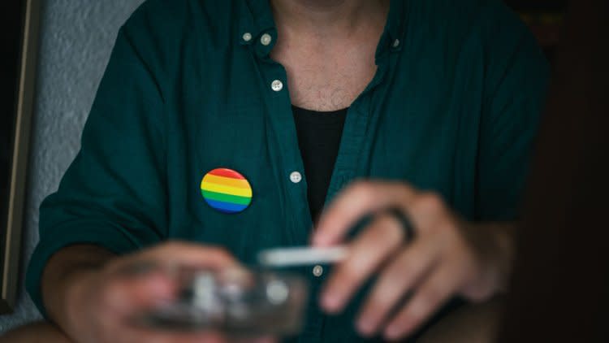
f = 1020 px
Estimate the rainbow pride pin's real width, not how big it looks in the image. Answer in a sentence.
Answer: Width-wise, the rainbow pride pin comes in at 6.2 cm.
Which of the rainbow pride pin or the glass ashtray is the shorter distance from the camera? Answer in a sentence.
Answer: Of the rainbow pride pin and the glass ashtray, the camera is closer to the glass ashtray.
What would a ruler say the glass ashtray is, lengthwise? Answer in a sentence.
Answer: The object referred to as the glass ashtray is roughly 11.4 cm long.
